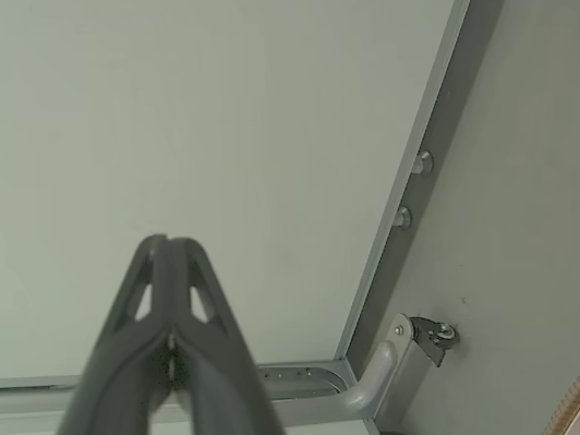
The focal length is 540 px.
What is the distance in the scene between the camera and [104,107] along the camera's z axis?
2.065 ft

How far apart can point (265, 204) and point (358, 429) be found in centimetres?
39.5

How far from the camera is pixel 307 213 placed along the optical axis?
82.0 cm

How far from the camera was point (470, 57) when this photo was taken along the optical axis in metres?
0.797

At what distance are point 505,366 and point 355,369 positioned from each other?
38.2 centimetres

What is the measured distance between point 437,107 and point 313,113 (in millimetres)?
234

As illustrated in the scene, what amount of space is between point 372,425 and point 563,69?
0.576 meters

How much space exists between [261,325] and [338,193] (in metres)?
0.275

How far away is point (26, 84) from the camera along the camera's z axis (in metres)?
0.580

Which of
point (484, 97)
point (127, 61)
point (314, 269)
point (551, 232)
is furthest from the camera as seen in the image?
point (314, 269)

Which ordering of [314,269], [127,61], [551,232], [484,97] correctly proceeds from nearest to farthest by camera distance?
[127,61] → [551,232] → [484,97] → [314,269]

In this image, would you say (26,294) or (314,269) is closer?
(26,294)

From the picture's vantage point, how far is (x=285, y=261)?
86.3 centimetres

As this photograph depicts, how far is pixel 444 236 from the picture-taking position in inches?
33.84

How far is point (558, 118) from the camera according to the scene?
664 millimetres

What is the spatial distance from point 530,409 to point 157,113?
1.866ft

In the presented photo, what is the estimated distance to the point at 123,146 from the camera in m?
0.668

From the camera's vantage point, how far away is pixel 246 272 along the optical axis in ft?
2.804

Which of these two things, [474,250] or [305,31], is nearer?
[305,31]

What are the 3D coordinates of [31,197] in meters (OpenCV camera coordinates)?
(-0.343, -0.026, 0.662)

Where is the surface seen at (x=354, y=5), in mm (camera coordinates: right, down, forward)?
(74, -249, 659)

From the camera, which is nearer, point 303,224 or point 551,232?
point 551,232

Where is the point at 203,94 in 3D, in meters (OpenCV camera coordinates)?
(-0.106, -0.154, 0.662)
